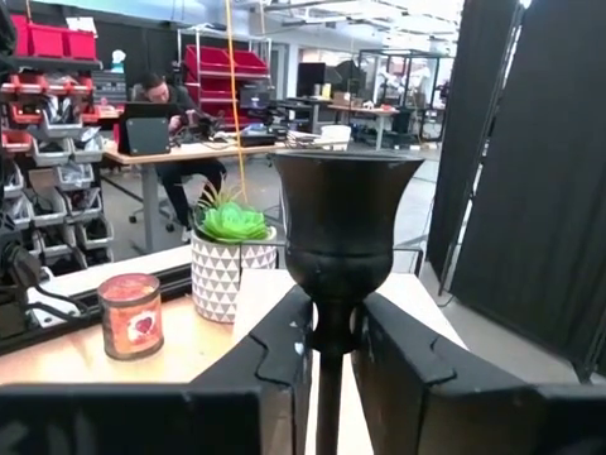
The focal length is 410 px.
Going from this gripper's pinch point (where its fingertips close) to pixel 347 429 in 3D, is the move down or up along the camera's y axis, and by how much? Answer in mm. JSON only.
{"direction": "down", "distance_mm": 107}

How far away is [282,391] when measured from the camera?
0.055m

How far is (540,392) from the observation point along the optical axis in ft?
0.114

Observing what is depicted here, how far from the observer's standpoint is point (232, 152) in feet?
8.129

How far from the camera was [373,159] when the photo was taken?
0.086 meters

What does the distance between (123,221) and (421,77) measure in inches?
168.01

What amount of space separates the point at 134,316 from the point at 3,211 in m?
0.207

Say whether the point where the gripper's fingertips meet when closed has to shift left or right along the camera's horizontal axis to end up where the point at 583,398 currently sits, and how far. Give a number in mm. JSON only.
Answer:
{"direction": "right", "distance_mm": 17}

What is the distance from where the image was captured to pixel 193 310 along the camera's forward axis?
0.634 m

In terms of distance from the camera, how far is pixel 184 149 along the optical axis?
7.683ft

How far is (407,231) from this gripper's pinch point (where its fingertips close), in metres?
3.514

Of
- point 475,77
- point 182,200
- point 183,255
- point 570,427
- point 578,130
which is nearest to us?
point 570,427

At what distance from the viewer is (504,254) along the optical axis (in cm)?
219.8

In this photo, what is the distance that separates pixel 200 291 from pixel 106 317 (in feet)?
0.469

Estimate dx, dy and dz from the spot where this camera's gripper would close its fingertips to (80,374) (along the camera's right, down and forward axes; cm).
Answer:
(-27.8, 16.0, 37.1)

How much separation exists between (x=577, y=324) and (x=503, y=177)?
782mm

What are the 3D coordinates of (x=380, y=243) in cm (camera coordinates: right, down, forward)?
(1.7, 0.4, 9.2)

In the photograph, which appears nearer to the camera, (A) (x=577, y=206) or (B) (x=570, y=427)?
(B) (x=570, y=427)

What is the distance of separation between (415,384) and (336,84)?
574.1 cm

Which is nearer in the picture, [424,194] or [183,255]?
[183,255]

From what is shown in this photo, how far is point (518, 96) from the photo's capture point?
6.697 feet

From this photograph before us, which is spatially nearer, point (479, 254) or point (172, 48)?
point (479, 254)

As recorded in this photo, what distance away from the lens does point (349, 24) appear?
5.393 m

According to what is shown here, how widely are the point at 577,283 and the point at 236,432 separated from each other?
224.1 centimetres

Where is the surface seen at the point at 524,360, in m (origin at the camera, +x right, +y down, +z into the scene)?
(1.073, 0.647, 1.998)

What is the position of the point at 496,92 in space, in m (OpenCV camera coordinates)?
(1.002, -0.697, 2.140)

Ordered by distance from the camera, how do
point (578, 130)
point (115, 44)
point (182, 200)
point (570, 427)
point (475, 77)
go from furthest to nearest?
point (115, 44) → point (182, 200) → point (475, 77) → point (578, 130) → point (570, 427)
